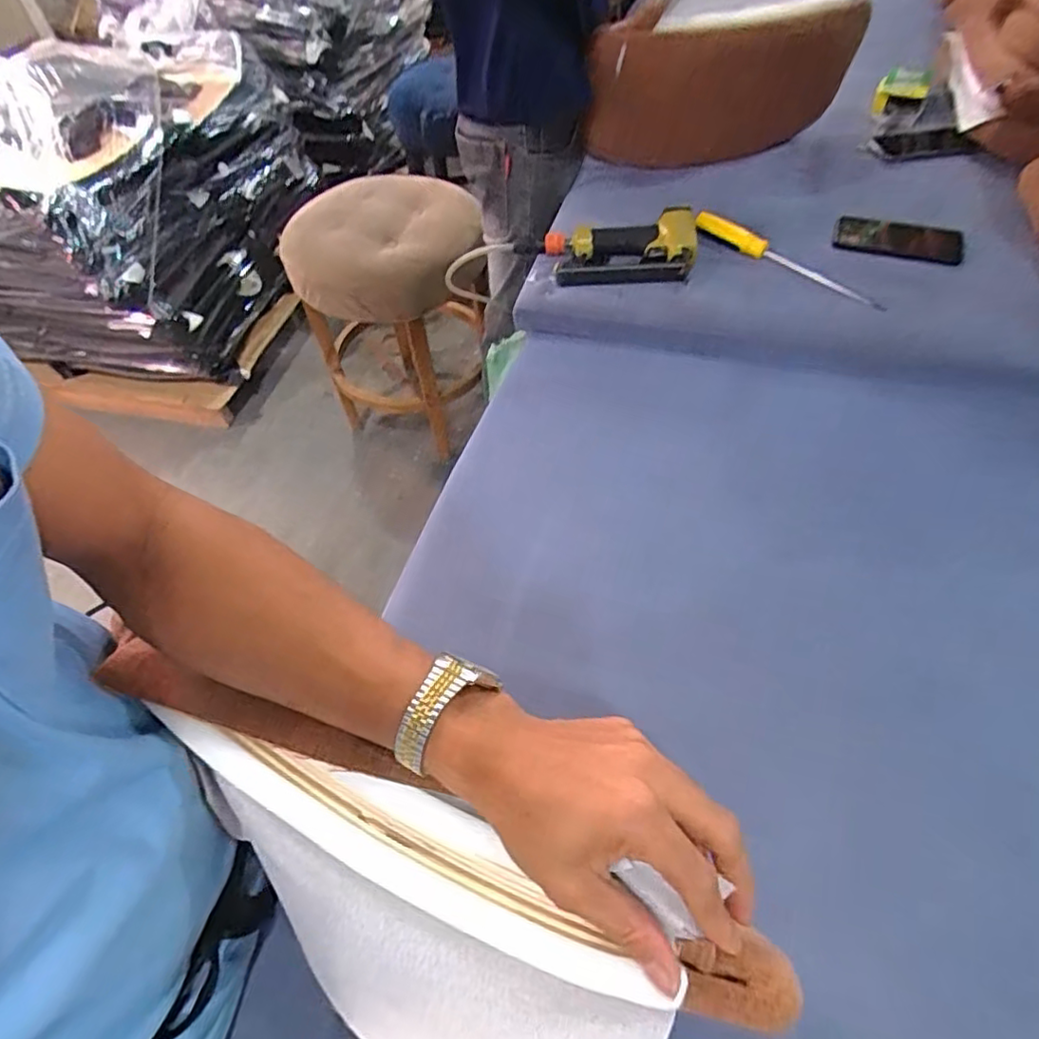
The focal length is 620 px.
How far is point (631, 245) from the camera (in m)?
0.841
